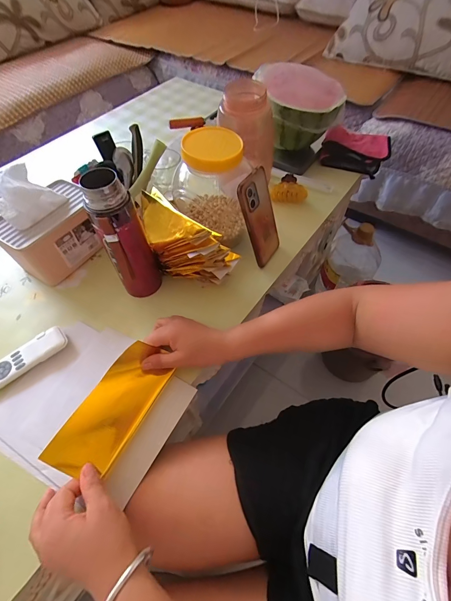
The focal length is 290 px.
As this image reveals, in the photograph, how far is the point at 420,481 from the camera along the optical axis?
0.810 ft

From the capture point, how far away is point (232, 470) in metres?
0.39

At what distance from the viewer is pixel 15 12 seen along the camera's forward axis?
1.27 m

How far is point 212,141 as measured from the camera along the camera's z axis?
0.46 metres

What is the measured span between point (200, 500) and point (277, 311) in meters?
0.27

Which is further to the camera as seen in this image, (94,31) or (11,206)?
(94,31)

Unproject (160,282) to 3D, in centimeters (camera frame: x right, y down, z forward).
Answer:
(-11.6, -3.3, 52.6)

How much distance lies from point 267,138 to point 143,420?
0.55 m

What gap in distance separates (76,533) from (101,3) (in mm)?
2136

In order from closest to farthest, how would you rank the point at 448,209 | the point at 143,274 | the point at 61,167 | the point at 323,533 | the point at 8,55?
1. the point at 323,533
2. the point at 143,274
3. the point at 61,167
4. the point at 448,209
5. the point at 8,55

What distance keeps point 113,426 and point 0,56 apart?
5.604 ft

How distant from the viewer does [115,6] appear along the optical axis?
1.49 metres

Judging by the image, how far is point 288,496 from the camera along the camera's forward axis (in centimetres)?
37.8

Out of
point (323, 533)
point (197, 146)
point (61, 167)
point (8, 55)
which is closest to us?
point (323, 533)

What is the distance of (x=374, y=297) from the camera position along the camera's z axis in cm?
37.8

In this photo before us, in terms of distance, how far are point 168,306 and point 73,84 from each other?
1.20m

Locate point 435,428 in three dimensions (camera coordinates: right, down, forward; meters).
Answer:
(0.192, 0.117, 0.262)

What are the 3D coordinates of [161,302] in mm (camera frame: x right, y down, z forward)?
(-114, 4, 524)

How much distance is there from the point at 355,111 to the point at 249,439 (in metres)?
1.17

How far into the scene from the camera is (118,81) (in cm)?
130.0

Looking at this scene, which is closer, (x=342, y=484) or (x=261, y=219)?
(x=342, y=484)

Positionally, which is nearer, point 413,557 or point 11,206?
point 413,557

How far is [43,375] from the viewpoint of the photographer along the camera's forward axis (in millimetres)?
449
